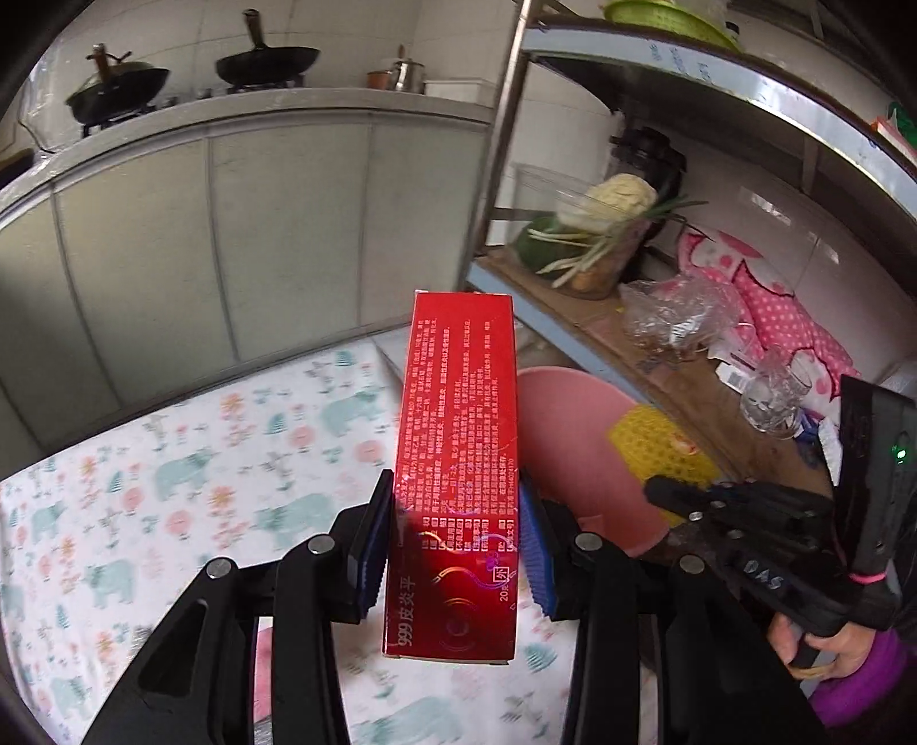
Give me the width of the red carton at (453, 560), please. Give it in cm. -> roughly 4 centimetres
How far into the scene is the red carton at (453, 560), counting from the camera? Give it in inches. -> Estimated at 4 inches.
